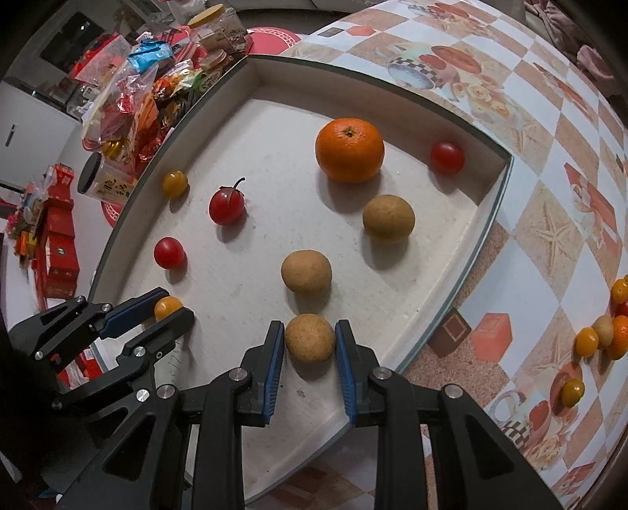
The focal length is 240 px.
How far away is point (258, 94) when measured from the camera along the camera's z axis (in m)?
0.167

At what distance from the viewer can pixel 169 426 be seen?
0.049 meters

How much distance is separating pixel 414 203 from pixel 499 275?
0.069 m

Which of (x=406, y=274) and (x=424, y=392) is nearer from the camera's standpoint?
(x=424, y=392)

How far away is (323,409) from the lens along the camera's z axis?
0.406ft

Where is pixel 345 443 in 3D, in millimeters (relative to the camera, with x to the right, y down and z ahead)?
(24, 112, 122)

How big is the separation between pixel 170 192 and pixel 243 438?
0.187 m

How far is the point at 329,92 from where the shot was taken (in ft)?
0.465

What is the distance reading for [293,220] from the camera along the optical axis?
14.2 cm

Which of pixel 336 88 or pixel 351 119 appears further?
pixel 336 88

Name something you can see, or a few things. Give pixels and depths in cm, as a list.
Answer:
- shallow white tray (487, 219): 9.0 cm
- yellow tomato (168, 307): 13.9 cm
- brown longan (309, 338): 10.7 cm

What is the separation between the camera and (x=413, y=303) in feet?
0.396

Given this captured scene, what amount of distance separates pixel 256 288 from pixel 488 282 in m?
0.140

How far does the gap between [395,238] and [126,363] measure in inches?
5.97

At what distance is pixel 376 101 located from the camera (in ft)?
0.410

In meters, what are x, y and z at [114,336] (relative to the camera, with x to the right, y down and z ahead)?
(-0.125, 0.044, 0.114)

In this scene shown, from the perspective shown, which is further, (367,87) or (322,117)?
(322,117)

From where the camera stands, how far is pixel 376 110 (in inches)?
5.20
